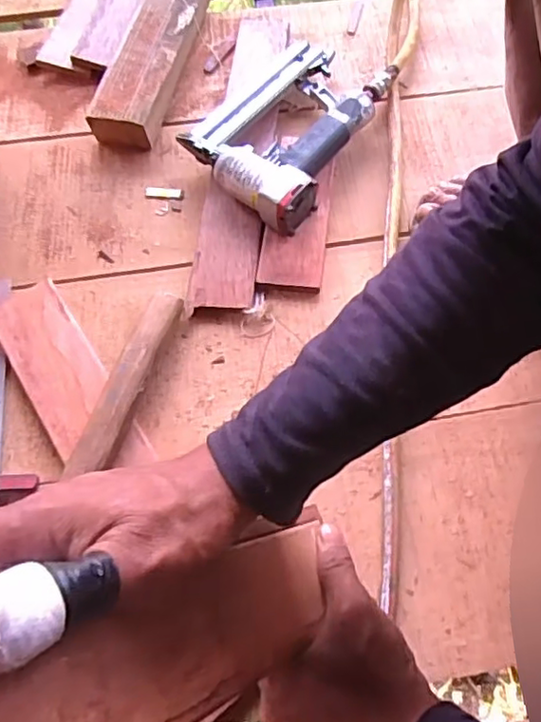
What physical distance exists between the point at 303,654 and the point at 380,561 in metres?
0.157

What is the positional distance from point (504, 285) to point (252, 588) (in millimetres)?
222

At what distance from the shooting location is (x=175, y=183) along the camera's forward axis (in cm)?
67.3

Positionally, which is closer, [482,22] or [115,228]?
[115,228]

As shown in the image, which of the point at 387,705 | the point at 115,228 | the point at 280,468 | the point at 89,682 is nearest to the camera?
the point at 89,682

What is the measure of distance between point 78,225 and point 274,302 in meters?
0.237

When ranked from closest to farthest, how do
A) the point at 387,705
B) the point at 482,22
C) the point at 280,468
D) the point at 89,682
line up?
the point at 89,682
the point at 280,468
the point at 387,705
the point at 482,22

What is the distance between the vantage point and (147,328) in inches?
22.78

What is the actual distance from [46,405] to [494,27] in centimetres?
72.2

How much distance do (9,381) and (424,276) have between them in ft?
1.452

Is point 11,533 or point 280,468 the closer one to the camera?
point 11,533

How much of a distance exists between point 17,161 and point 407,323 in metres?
0.577

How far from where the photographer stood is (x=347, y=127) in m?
0.629

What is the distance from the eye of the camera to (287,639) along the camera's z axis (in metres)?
0.379

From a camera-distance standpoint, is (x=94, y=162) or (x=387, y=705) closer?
(x=387, y=705)

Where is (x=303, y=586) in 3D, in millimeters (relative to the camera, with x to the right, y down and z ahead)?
(24, 139, 420)

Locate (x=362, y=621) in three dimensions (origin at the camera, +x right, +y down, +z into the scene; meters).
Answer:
(0.057, 0.149, 0.389)

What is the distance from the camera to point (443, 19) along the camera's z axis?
2.399 ft

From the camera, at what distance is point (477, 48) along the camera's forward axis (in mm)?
710

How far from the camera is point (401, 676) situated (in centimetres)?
37.9

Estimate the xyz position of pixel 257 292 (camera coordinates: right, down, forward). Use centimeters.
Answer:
(-1.1, -7.3, 60.9)

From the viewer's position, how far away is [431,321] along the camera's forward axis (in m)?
0.308

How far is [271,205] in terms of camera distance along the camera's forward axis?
585mm
